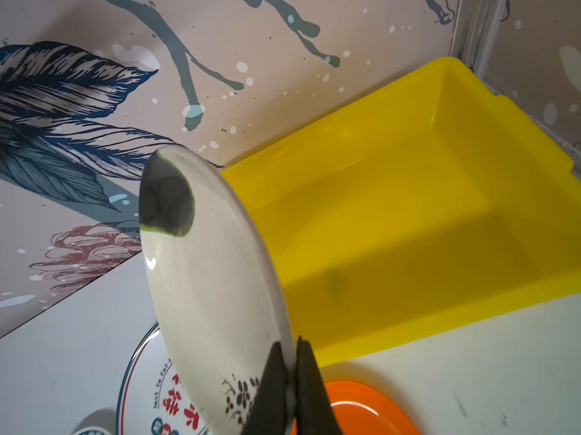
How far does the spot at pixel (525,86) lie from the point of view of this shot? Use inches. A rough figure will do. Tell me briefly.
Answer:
13in or so.
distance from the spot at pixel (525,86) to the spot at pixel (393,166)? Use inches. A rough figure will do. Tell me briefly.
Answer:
8in or so.
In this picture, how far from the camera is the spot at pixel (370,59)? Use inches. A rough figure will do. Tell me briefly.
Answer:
Somewhere near 14in.
